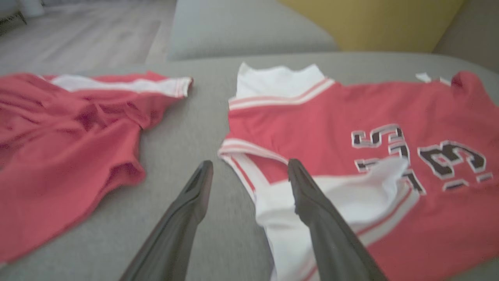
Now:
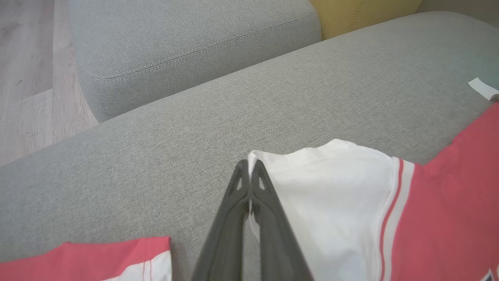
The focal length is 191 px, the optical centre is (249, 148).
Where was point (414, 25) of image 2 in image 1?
[403, 53]
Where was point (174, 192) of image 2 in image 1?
[201, 75]
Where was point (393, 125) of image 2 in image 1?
[339, 77]
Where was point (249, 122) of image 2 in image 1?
[252, 63]
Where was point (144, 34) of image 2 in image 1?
[214, 32]
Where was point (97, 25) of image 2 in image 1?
[188, 25]
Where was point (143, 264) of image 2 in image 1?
[178, 79]
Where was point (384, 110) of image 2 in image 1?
[337, 72]
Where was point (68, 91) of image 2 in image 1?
hidden
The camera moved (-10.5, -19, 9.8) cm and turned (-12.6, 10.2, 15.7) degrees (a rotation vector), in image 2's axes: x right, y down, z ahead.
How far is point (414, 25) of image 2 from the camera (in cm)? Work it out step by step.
Match in image 1: (403, 53)
Lens distortion: too large to triangulate
Estimated depth ~ 35.4 cm
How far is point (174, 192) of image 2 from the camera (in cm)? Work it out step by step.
Match in image 1: (201, 75)
Lens distortion: small
Without the rotation = (201, 75) rotated by (12.6, -10.2, -15.7) degrees = (126, 39)
Shift in y = 39 - 192 = -153 px
Pixels from centre = 39 - 148 = -109 px
Depth = (focal length * move down - pixels from centre * move ahead) / shift = (191 * (-19) - (-109) * 9.8) / (-153) = (-3629 - (-1068.2)) / (-153) = -2560.8 / (-153) = 16.7 cm
